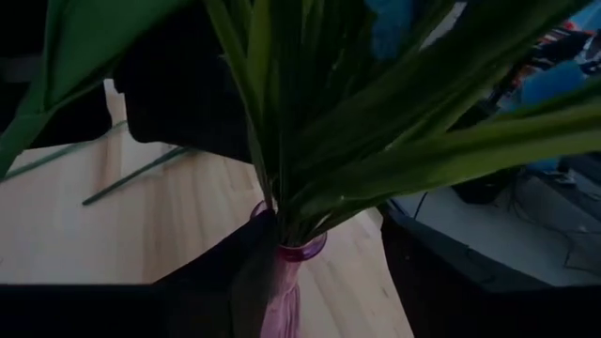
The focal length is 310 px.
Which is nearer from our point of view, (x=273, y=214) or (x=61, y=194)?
(x=273, y=214)

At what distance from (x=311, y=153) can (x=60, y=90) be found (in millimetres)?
80

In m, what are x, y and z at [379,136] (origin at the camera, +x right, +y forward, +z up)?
(0.022, 0.088, 0.010)

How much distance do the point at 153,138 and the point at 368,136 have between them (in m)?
0.10

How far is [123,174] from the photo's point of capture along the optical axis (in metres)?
0.32

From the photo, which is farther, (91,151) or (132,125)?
(91,151)

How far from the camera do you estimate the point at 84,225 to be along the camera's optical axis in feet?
0.85

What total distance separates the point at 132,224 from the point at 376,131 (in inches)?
10.40

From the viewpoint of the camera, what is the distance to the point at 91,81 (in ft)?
0.32

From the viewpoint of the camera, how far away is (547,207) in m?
2.19

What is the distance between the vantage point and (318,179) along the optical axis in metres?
0.10

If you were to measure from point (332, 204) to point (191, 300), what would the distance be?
61mm

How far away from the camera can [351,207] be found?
100 millimetres

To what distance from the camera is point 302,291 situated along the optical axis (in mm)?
274

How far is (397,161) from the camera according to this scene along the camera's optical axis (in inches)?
3.45

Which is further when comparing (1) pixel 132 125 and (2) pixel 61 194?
(2) pixel 61 194

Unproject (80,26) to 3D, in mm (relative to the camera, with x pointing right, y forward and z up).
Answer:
(-64, 86, 41)
